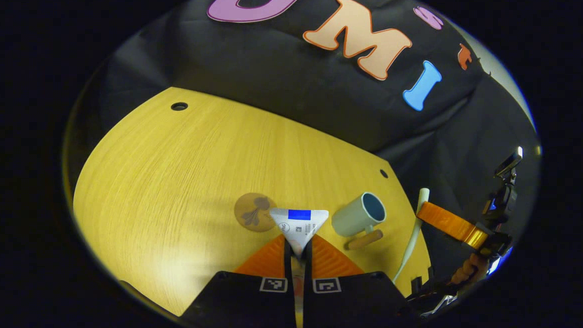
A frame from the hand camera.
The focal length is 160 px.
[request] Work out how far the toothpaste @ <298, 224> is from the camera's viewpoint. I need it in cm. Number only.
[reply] 12.2
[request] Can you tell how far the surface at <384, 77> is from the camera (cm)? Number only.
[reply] 43.4
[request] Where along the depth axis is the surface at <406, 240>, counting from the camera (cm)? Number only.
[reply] 37.8
